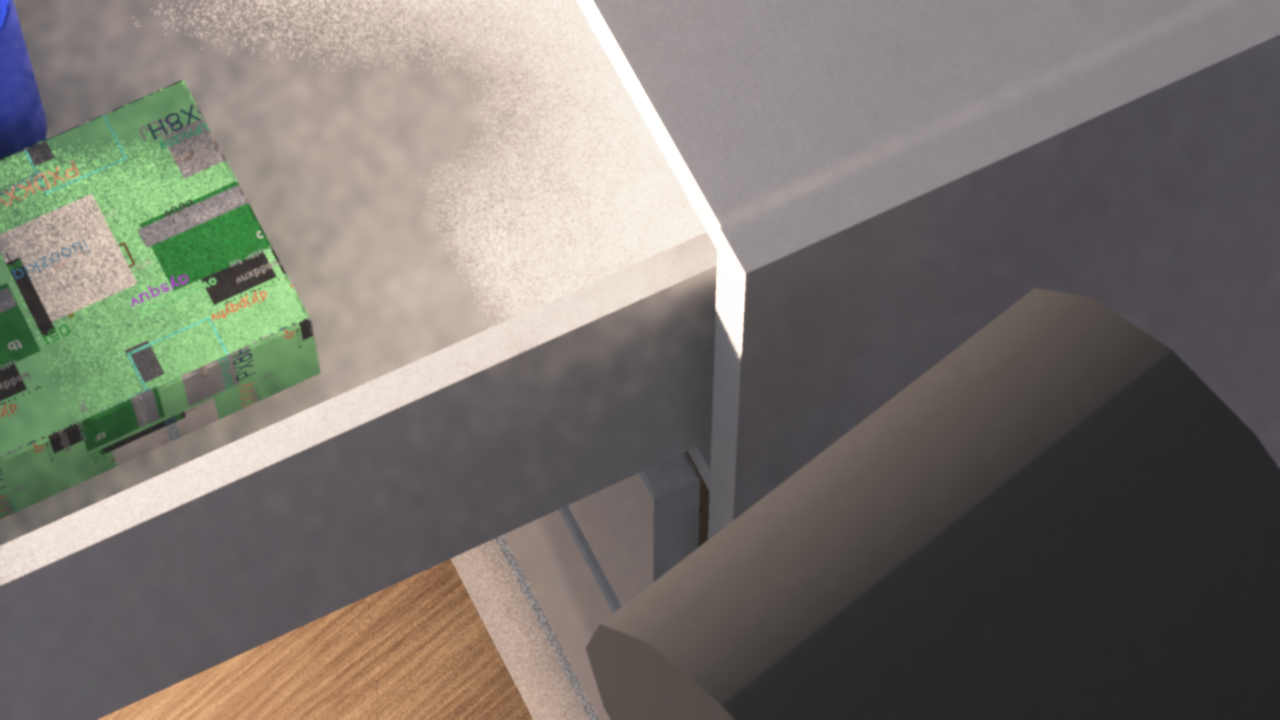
(1) I want to know how far the spot at pixel (x=527, y=656) is from the camera.
A: 4.71 m B: 9.17 m C: 2.42 m D: 1.24 m
Solution: D
(2) what is distance between the spot at pixel (x=527, y=656) and the spot at pixel (x=429, y=577)
A: 0.09 m B: 0.05 m
Solution: A
(3) I need to know: is the spot at pixel (x=429, y=577) over 3 m from the camera?
A: No B: Yes
Solution: A
